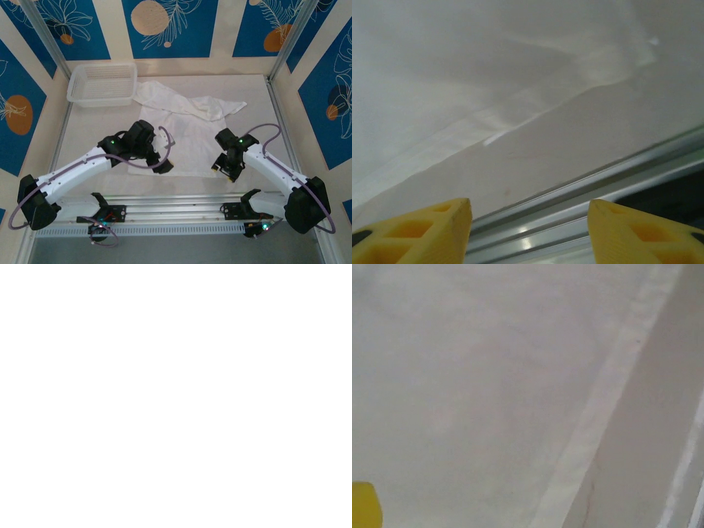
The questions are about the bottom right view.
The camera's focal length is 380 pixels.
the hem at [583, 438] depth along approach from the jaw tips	147 millimeters.
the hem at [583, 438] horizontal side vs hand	Right.
